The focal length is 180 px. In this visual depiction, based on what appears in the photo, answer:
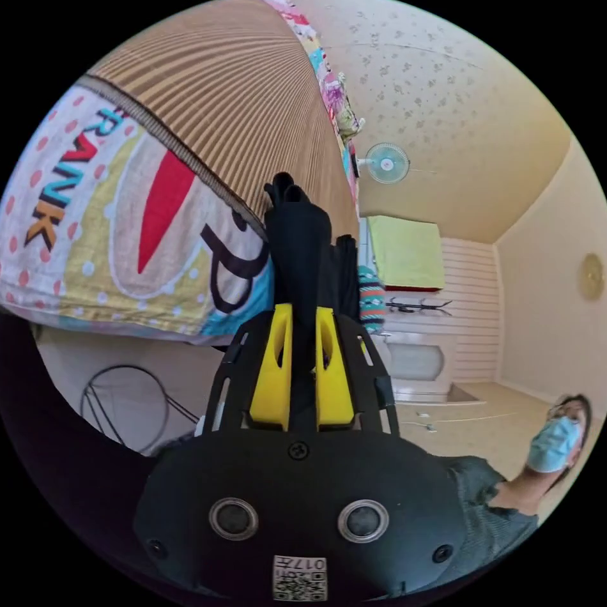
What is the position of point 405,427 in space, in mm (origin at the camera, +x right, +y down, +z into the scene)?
(700, 844, 937)

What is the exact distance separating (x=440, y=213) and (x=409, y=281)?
3.163 feet

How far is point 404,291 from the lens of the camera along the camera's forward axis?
197.4 cm

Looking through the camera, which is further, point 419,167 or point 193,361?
point 419,167

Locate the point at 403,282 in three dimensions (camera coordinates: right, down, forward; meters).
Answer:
(1.103, -0.237, 1.804)

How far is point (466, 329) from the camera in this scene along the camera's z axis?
1701mm

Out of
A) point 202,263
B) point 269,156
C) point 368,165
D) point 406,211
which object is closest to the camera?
point 202,263

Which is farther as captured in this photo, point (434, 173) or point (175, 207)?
point (434, 173)

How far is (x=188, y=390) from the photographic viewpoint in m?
0.657

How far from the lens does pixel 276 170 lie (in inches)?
7.89

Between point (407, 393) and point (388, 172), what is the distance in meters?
2.354

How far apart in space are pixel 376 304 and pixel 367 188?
150.1 centimetres

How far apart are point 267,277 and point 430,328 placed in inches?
91.06

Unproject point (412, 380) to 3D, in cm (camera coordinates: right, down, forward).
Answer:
(134.0, 93.7, 184.8)

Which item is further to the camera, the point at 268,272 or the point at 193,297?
the point at 268,272

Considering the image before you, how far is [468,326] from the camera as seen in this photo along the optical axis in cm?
169.4

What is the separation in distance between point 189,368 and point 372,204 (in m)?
2.237

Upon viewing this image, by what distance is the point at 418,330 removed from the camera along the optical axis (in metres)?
1.901

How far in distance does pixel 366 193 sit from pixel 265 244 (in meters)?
1.984

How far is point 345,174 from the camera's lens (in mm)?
812

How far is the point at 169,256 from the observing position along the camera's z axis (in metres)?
0.092

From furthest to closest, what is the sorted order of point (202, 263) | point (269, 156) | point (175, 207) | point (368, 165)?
point (368, 165), point (269, 156), point (202, 263), point (175, 207)

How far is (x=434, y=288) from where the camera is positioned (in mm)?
1764
